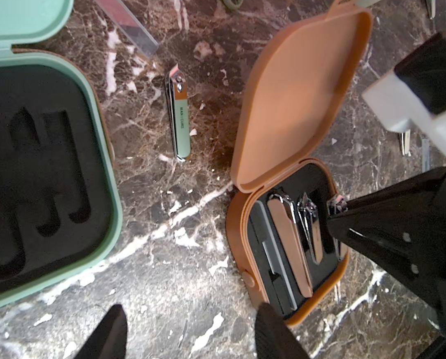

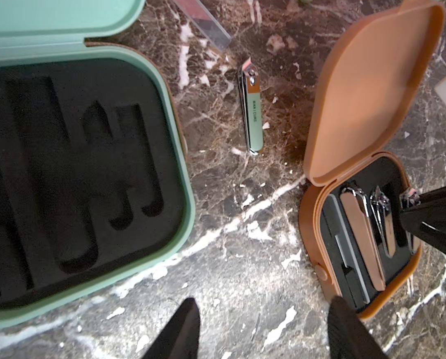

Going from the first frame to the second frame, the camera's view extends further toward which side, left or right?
Left.
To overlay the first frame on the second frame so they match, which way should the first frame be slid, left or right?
Right.
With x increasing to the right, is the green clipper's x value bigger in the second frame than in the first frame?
Yes.
